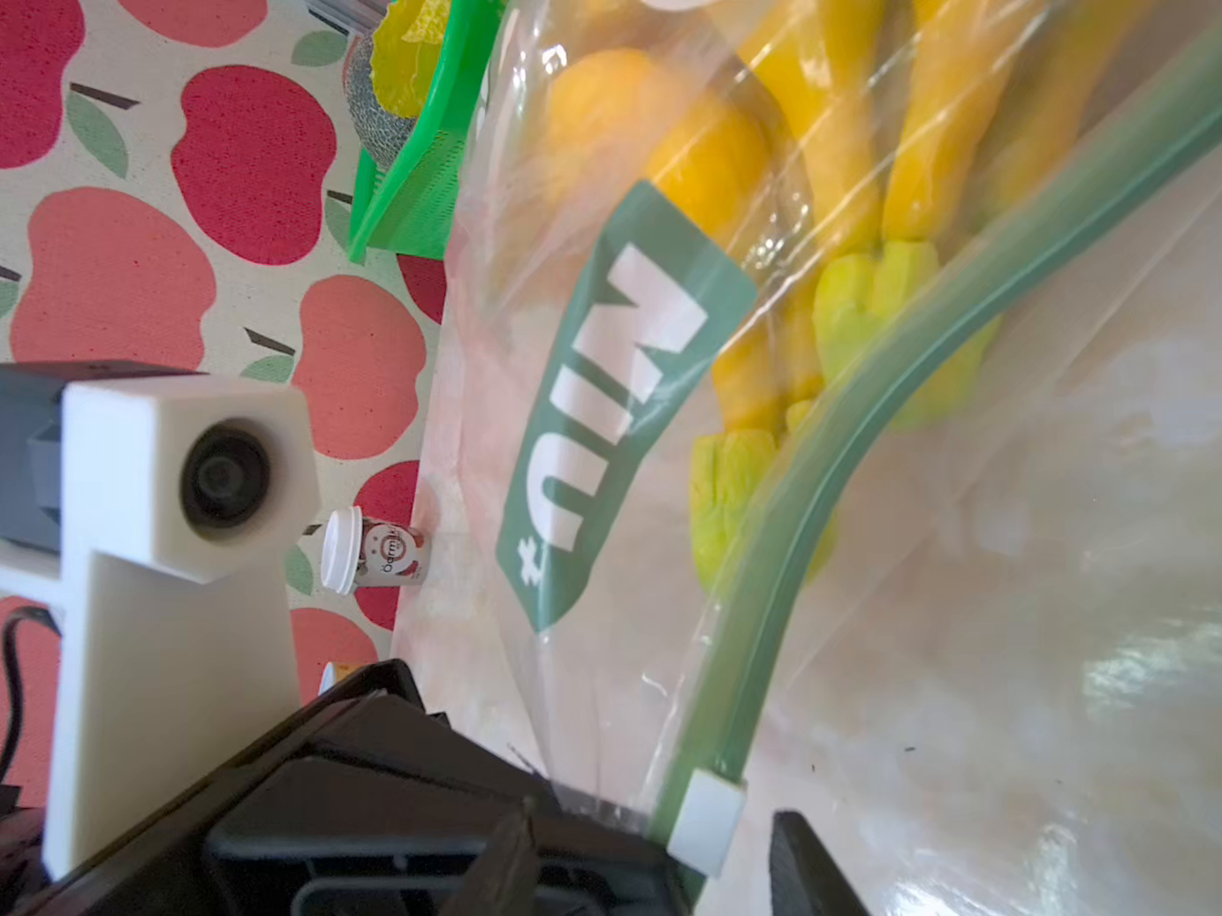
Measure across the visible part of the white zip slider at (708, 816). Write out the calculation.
True size ≈ 1.5 cm
Endpoints: (690, 869), (722, 778)
Apparent size = √((722 - 690)² + (869 - 778)²) = 96 px
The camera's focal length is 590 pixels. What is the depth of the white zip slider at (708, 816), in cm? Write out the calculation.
Distance = focal length · true size / apparent size = 590 · 1.5 / 96 = 9.2 cm
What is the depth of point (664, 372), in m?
0.114
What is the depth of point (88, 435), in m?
0.082
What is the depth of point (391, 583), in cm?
51.4
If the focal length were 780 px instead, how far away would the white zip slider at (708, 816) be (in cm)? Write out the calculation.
Distance = focal length · true size / apparent size = 780 · 1.5 / 96 = 12.2 cm
